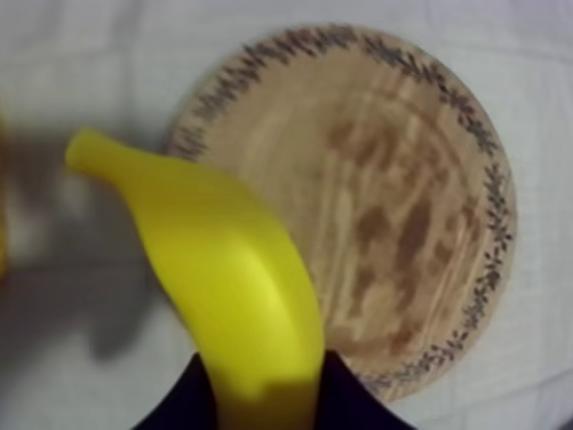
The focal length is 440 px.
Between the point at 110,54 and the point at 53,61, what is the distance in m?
0.045

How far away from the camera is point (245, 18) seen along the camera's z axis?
30.8 centimetres

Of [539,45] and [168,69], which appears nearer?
[168,69]

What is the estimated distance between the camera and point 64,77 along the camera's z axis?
28.2 cm

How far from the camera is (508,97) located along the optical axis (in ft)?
1.165

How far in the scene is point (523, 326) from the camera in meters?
0.358

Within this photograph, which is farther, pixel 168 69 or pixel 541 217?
pixel 541 217

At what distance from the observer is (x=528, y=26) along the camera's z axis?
1.196 feet

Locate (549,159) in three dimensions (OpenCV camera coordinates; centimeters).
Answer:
(25.1, -5.3, 36.6)

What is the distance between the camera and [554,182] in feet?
1.204

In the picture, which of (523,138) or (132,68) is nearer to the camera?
(132,68)

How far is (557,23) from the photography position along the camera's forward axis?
0.375 meters

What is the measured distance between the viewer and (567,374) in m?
0.372

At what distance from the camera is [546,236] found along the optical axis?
1.195 ft

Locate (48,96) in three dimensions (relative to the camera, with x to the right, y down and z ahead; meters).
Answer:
(-0.171, -0.087, 0.280)

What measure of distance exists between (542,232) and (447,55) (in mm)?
183

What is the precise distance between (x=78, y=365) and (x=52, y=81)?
8.27 inches

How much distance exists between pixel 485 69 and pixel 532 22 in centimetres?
9.8

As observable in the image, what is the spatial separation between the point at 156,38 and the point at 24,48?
4.11 inches

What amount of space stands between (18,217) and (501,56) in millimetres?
425

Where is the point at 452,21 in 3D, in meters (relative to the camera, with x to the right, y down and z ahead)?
(0.149, -0.170, 0.345)
